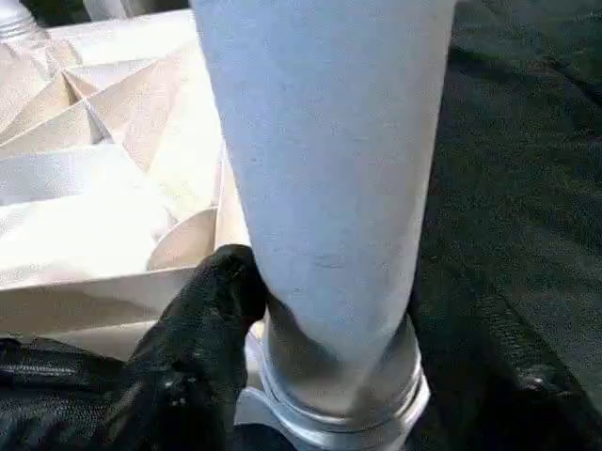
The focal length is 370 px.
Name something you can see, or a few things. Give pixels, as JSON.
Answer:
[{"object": "leg", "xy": [329, 169]}]

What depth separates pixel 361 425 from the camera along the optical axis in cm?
10.6
